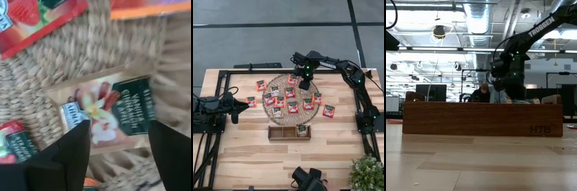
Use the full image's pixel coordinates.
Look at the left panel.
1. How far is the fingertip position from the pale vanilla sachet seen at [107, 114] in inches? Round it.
1 inch
